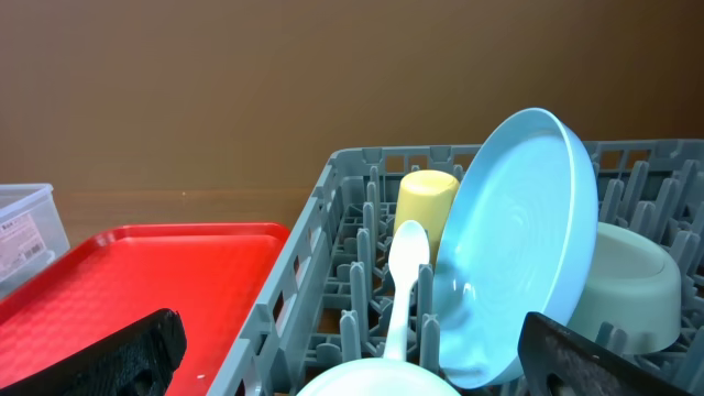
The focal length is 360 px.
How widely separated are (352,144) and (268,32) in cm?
21.8

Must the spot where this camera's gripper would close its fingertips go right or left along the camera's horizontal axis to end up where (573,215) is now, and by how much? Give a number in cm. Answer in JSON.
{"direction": "right", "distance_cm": 9.9}

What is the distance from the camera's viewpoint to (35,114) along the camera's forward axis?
65.4 centimetres

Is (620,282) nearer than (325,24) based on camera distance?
Yes

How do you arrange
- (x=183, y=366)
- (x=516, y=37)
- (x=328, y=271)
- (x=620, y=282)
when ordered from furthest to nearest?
(x=516, y=37) > (x=328, y=271) > (x=183, y=366) > (x=620, y=282)

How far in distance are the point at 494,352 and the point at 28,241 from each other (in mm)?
534

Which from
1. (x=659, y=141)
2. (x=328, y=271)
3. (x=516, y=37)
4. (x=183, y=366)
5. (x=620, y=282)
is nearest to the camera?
(x=620, y=282)

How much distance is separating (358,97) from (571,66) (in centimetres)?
31.9

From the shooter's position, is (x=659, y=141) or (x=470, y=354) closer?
(x=470, y=354)

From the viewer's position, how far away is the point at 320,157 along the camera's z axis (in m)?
0.627

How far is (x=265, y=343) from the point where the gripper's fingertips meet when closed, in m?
0.133

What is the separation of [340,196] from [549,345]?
403mm

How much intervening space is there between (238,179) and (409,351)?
1.619 ft

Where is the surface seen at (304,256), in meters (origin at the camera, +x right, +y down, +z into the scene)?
(-0.039, 0.053, 0.315)

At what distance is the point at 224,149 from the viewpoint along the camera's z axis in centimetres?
64.0

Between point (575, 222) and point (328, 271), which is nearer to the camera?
point (575, 222)

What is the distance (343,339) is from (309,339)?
5.7cm

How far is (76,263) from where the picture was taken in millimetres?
463

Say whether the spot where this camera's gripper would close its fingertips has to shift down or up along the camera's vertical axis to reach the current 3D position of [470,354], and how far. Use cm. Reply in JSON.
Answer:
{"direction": "down", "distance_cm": 7.5}

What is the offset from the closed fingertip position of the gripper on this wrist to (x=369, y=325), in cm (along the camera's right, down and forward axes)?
(1.9, 8.3, 23.3)

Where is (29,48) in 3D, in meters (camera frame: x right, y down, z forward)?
(-0.542, -0.251, 0.600)

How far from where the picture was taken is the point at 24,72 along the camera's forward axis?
0.619m

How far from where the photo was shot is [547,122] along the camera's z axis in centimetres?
21.5

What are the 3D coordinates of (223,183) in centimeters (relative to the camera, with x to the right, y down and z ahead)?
(-23.5, -2.6, 67.1)

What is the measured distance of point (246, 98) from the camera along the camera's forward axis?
0.594 m

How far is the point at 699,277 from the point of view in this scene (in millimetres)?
353

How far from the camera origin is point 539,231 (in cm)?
22.4
